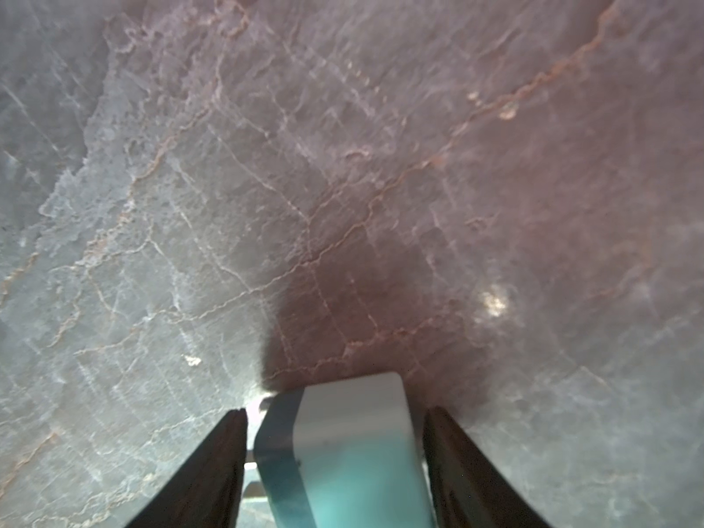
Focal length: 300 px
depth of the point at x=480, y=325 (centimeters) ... 10
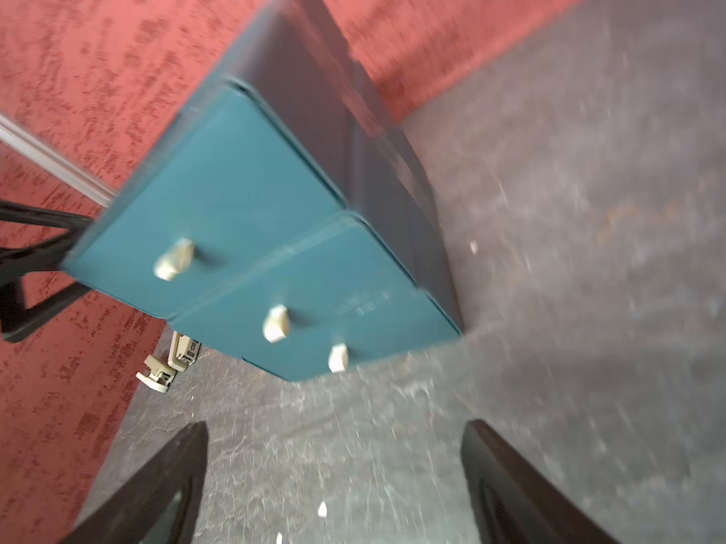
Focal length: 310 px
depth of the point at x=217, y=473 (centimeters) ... 32
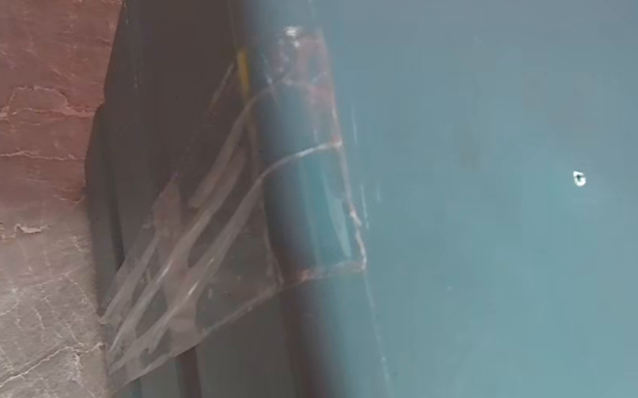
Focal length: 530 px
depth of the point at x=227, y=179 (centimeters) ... 11
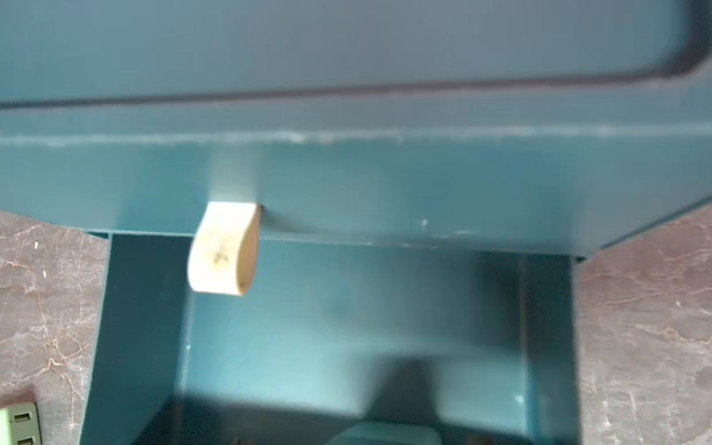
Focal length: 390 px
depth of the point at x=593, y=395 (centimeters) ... 23
